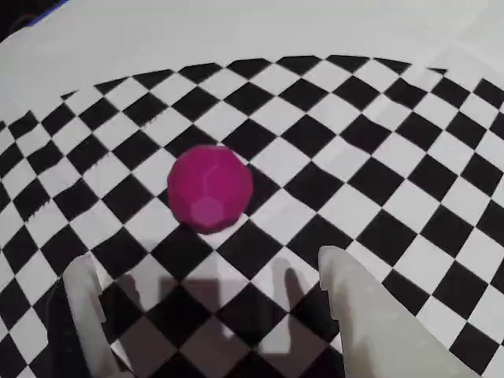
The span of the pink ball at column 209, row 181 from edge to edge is 3 cm.
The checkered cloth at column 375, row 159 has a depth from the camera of 20 cm.
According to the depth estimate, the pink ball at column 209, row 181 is 15 cm from the camera.
